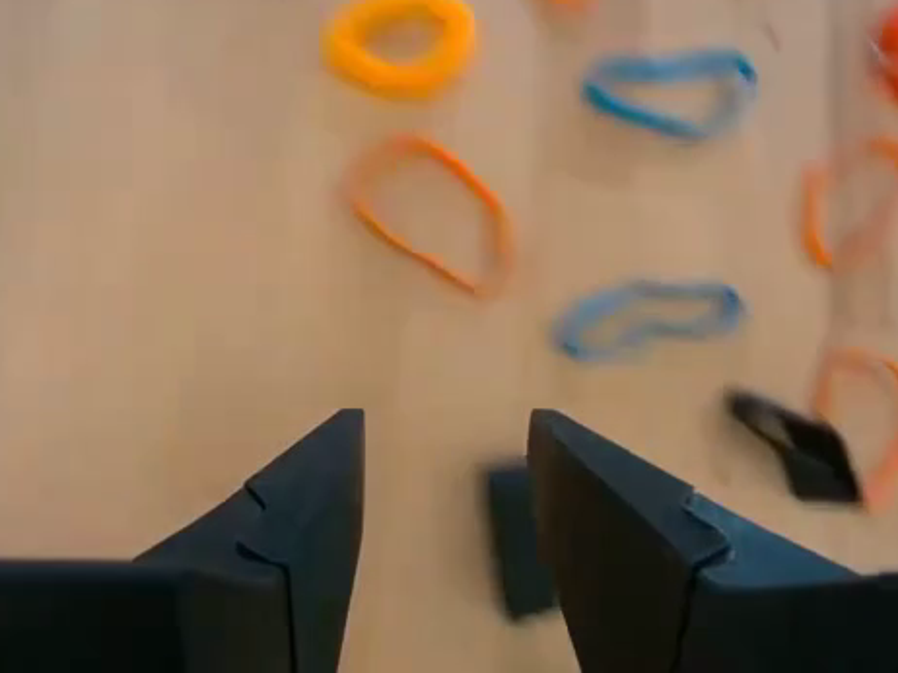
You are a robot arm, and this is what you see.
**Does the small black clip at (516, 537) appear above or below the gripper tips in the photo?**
The small black clip at (516, 537) appears below the gripper tips in the photo.

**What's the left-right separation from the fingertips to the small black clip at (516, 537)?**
To line the gripper up with the small black clip at (516, 537), it needs to move 3.5 centimeters to the right.

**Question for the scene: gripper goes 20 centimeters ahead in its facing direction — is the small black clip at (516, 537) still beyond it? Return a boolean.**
false

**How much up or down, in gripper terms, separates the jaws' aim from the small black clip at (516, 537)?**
Aligning the fingers with the small black clip at (516, 537), as seen in the wrist camera, takes a vertical move of 8.9 centimeters down.

